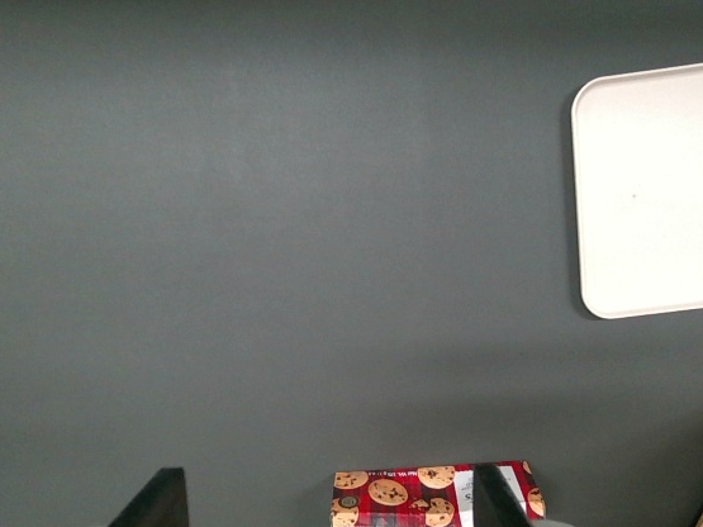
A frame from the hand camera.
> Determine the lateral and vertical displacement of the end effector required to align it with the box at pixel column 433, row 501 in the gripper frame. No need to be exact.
Right by 10 centimeters, down by 23 centimeters
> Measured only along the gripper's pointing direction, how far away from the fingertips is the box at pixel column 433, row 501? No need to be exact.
37 centimeters
